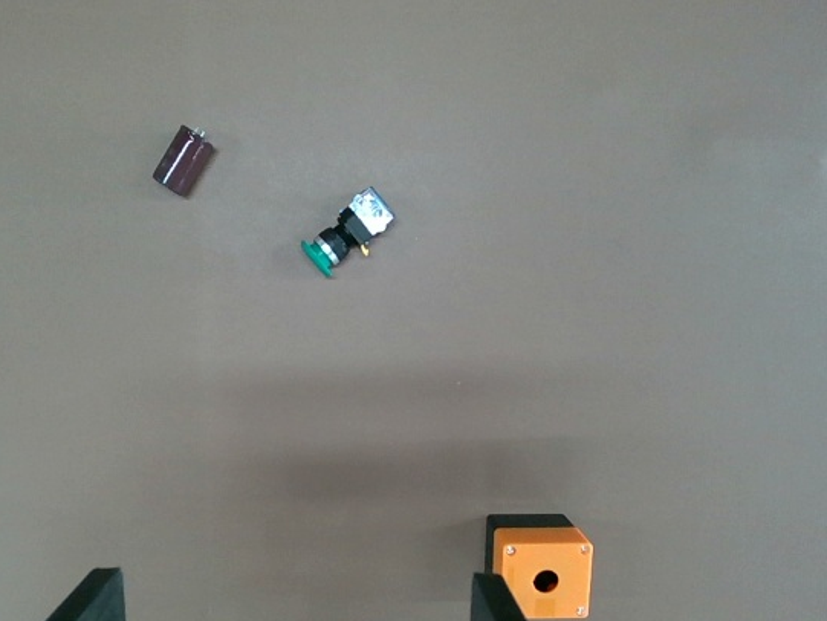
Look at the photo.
If you measured straight from the dark purple cylinder near (185, 159) to the green-capped button near (347, 237) with a ruler, what would you get?
15.0 centimeters.
Length of the dark purple cylinder (longest side)?
5.3 centimeters.
What's the range from the camera to the dark purple cylinder?
49.2 centimeters.
Quick one: depth of the green-capped button?
50.1 centimeters.
